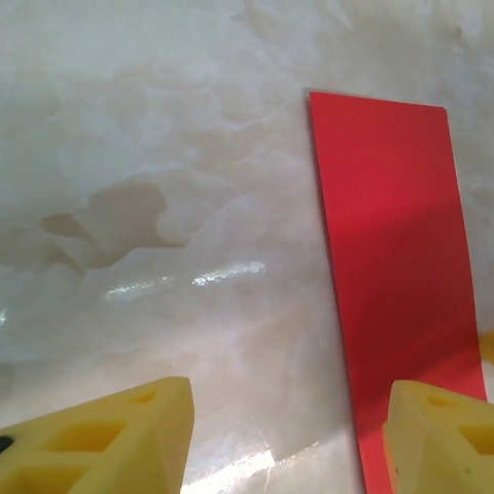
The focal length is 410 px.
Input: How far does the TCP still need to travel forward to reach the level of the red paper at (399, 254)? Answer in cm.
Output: 11.1
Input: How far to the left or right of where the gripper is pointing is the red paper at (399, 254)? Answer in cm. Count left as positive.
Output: -5.3
